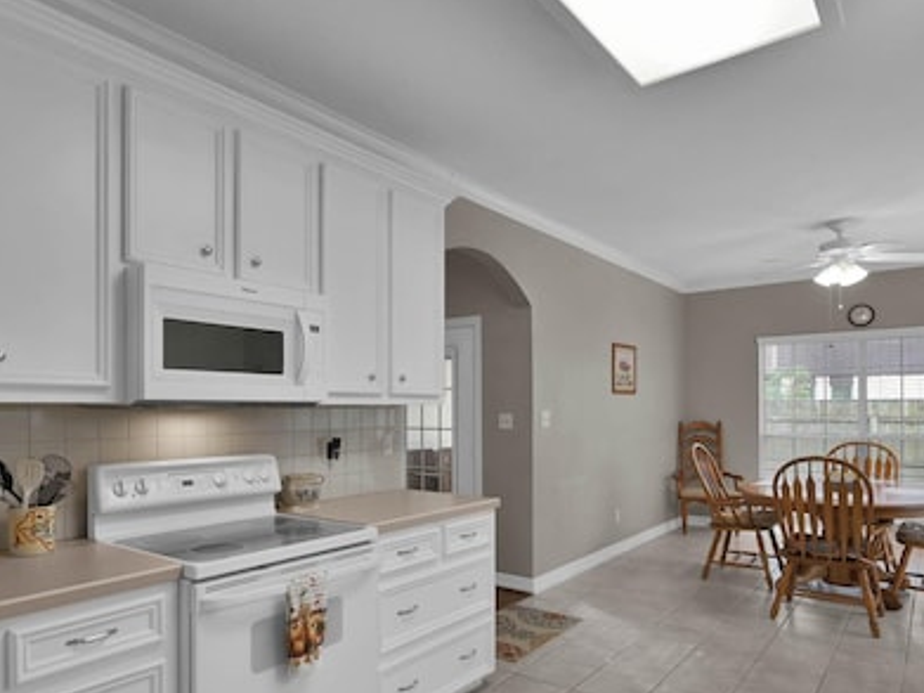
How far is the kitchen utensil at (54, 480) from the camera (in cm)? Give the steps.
Edges: (57, 454), (47, 506)
Actual span ≈ 16.8 cm
Span in pixels = √((57 − 47)² + (506 − 454)²) = 53 px
Focal length ≈ 680 px
Depth = focal length × actual span / span in pixels = 680 × 16.8 / 53 = 215.5 cm
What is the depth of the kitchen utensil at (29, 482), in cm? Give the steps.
Edges: (29, 457), (29, 506)
Actual span ≈ 15.1 cm
Span in pixels = 506 − 457 = 49 px
Depth = focal length × actual span / span in pixels = 680 × 15.1 / 49 = 209.6 cm
